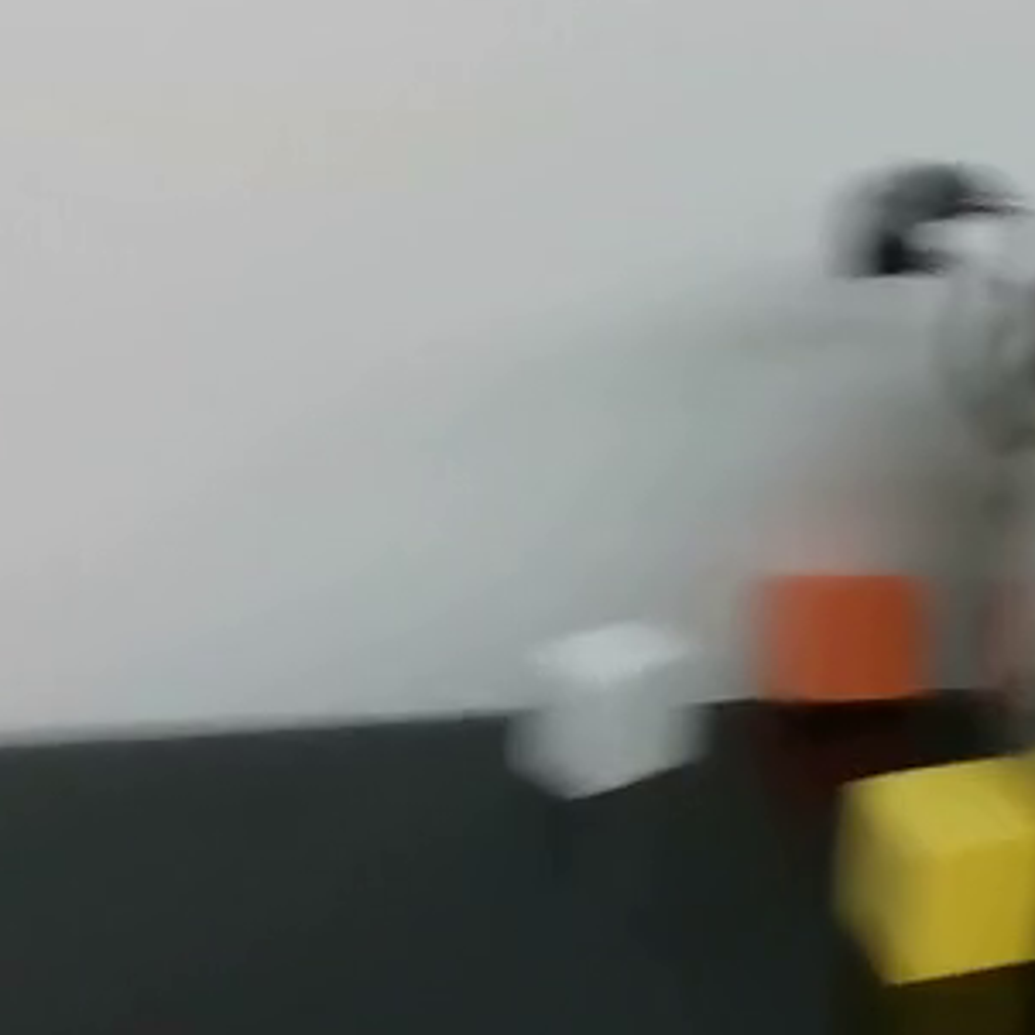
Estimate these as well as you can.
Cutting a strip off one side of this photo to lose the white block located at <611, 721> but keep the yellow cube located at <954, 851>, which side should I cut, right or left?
left
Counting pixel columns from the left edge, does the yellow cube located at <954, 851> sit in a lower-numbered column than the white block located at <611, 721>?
no
